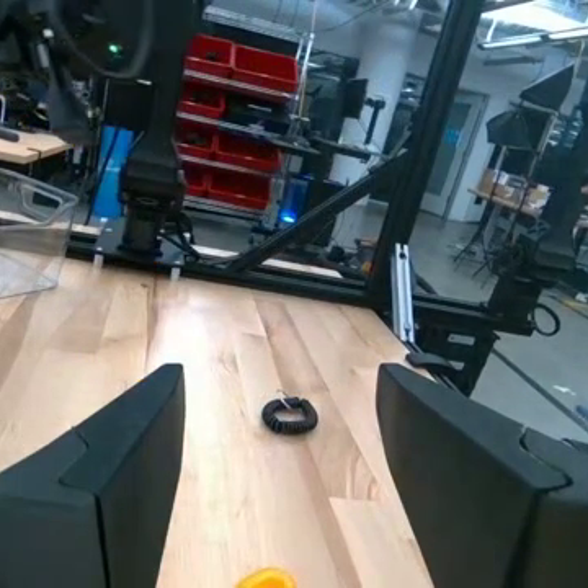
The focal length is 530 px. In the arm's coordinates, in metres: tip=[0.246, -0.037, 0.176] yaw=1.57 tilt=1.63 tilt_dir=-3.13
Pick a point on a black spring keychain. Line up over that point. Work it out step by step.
Black spring keychain: at (285, 405)
Going straight down, the gripper lands: below the image
Gap right in the image: about 0.073 m
Gap up in the image: about 0.329 m
Image right, in the arm's axes = (cos(yaw), sin(yaw)) = (cos(1.57), sin(1.57)) = (0.001, 1.000)
Image up, in the arm's axes = (-sin(yaw), cos(yaw)) = (-1.000, 0.001)
Move = gap right * image right + gap up * image up = 0.073 * (0.001, 1.000) + 0.329 * (-1.000, 0.001) = (-0.329, 0.073) m
Goal = tip + move = (0.246, -0.037) + (-0.329, 0.073) = (-0.083, 0.036) m
Distance to move = sqrt((-0.329)^2 + 0.073^2) = 0.337 m
Lined up already (within 0.02 m)? 0.337 >= 0.02, so no
